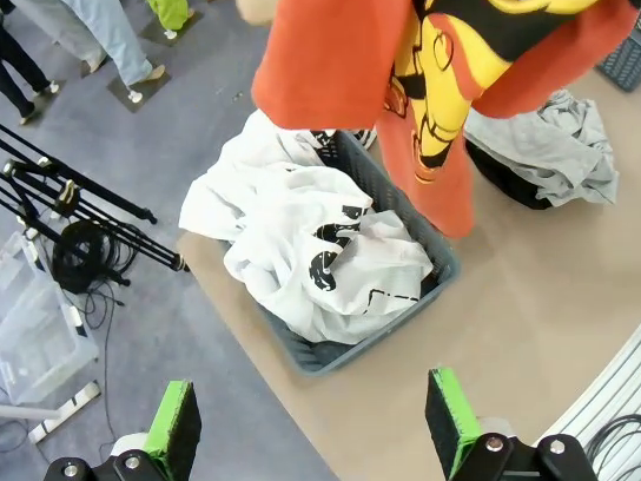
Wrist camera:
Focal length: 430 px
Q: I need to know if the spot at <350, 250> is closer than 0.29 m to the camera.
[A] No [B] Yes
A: A
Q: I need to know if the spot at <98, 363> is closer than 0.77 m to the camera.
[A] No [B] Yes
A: A
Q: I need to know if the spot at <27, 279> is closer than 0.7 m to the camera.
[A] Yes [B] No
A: B
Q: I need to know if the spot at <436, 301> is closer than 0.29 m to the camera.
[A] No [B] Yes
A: A
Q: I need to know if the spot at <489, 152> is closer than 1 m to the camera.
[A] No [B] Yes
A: B
